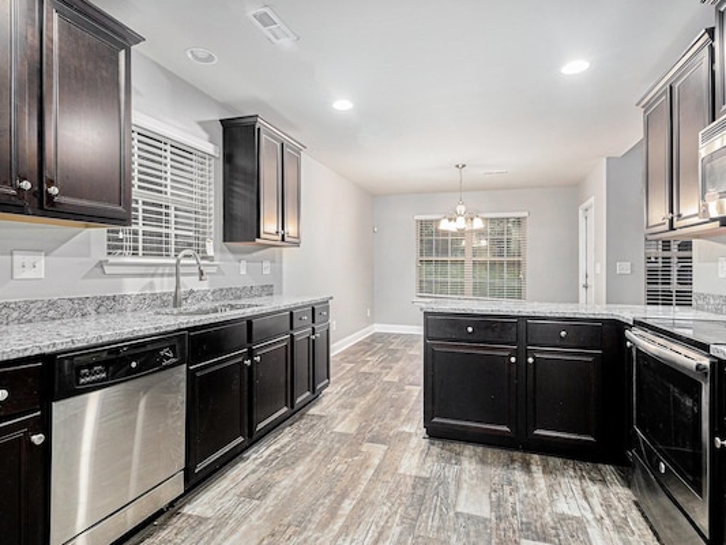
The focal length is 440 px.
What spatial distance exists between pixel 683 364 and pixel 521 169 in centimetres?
463

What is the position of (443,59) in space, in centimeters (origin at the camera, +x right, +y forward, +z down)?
(51, 279, -136)

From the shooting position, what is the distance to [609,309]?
2793 millimetres

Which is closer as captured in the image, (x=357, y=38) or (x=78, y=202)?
(x=78, y=202)

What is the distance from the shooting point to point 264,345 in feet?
9.64

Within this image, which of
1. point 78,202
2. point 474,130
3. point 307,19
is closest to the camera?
point 78,202

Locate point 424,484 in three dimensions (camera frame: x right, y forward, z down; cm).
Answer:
(34, 245, 119)

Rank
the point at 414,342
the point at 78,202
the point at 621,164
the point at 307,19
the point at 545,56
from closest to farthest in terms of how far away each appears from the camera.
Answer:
1. the point at 78,202
2. the point at 307,19
3. the point at 545,56
4. the point at 621,164
5. the point at 414,342

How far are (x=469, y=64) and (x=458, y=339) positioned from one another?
1.81 m

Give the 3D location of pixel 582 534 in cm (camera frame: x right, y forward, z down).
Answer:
(100, 199, 119)

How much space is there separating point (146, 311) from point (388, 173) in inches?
166

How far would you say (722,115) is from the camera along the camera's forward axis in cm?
199

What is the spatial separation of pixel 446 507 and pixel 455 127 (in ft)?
10.6

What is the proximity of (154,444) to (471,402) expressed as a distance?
192cm

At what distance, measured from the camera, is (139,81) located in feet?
8.99

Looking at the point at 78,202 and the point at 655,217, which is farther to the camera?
the point at 655,217

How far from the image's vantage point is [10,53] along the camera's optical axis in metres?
1.66

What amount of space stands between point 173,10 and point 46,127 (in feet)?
3.10

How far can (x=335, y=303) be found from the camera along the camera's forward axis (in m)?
6.07

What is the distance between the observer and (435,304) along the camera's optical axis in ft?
10.1

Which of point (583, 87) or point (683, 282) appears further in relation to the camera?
point (683, 282)

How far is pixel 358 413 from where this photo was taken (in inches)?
143

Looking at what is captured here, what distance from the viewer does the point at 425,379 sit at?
3.05 m
